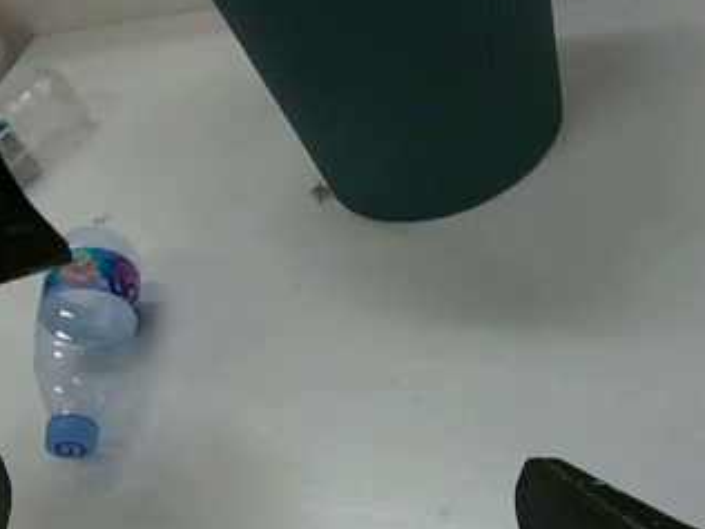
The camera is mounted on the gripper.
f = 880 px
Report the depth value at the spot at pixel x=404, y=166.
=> 53.8 cm
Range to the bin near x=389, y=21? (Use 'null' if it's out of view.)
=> 46.1 cm
